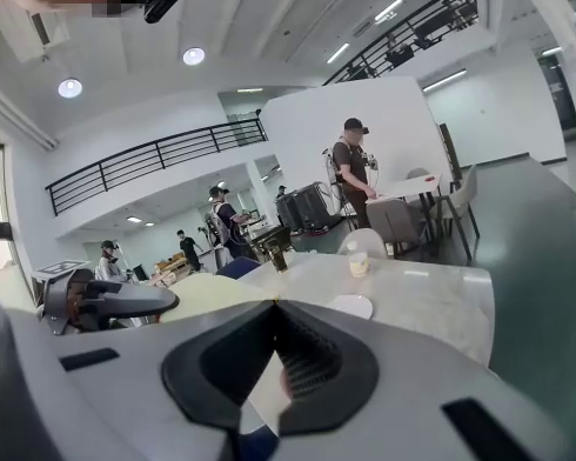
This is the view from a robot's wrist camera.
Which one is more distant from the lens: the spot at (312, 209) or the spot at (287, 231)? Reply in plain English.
Comparing the spot at (287, 231) and the spot at (312, 209), the more distant object is the spot at (312, 209).
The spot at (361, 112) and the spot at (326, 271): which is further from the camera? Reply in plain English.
Of the spot at (361, 112) and the spot at (326, 271), the one farther from the camera is the spot at (361, 112).
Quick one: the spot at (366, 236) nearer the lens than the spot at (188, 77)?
yes
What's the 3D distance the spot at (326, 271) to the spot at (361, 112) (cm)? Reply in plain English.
The vector from the spot at (326, 271) to the spot at (361, 112) has a length of 290 centimetres.
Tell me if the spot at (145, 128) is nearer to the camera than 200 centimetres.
no
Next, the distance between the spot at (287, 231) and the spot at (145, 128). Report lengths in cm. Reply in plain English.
Measured in 3D, the distance from the spot at (287, 231) to the spot at (145, 128) is 431 centimetres.
